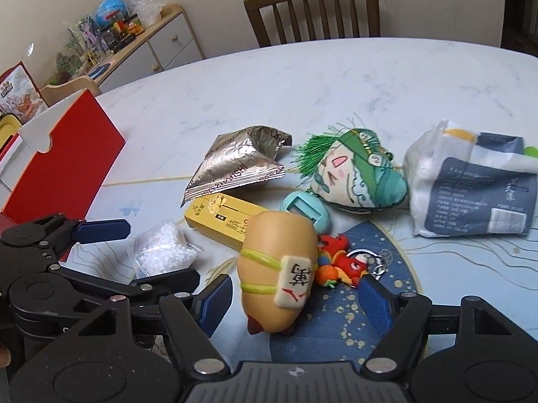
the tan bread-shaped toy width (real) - 4.6 cm
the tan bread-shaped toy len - 7.3 cm
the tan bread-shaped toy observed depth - 16.0 cm
